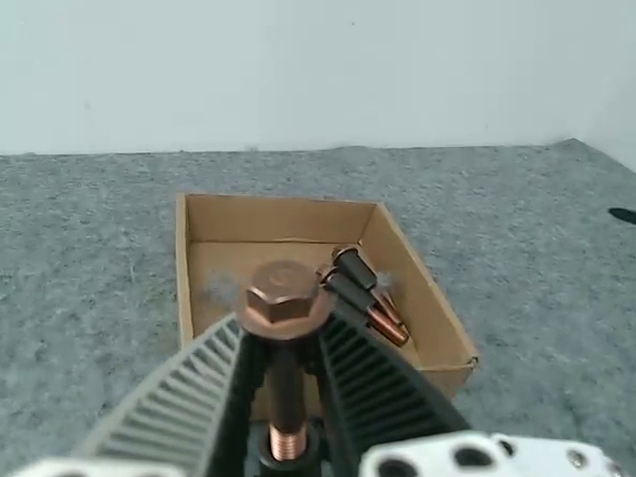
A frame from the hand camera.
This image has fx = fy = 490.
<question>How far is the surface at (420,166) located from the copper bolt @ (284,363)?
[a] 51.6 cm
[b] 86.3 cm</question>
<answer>a</answer>
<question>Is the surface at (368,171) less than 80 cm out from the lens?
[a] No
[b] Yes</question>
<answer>b</answer>
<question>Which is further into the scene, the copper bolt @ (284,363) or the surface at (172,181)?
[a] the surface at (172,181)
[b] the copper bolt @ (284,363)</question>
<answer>a</answer>
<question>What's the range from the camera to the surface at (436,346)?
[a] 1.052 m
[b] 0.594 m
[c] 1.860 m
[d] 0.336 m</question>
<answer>d</answer>
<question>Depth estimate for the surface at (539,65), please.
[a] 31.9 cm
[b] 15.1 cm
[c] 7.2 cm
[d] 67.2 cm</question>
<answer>d</answer>
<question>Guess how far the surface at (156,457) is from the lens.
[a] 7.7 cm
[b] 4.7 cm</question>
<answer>a</answer>
